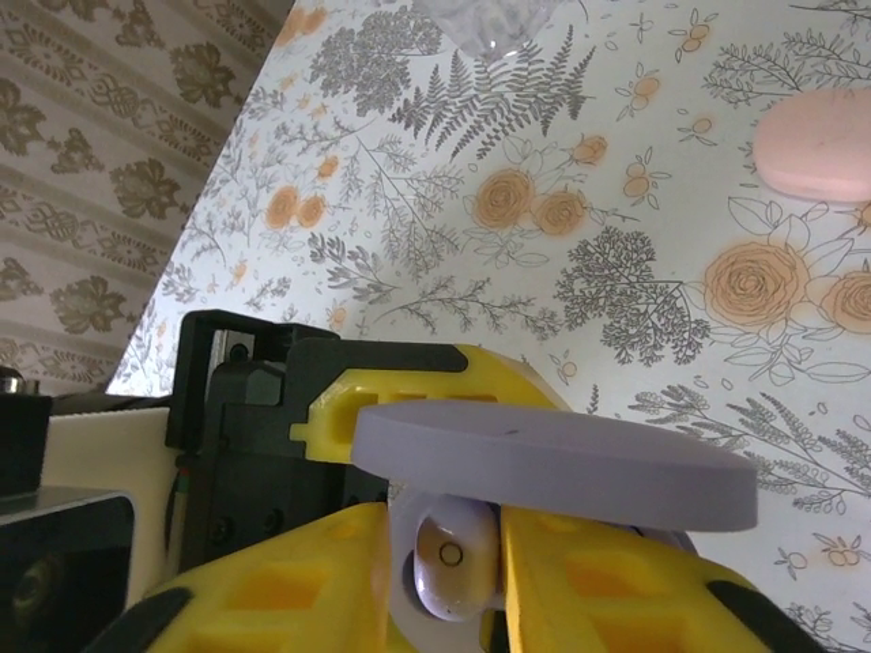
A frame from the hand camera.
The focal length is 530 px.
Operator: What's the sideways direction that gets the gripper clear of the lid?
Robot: left
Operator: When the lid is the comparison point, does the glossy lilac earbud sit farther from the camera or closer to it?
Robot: farther
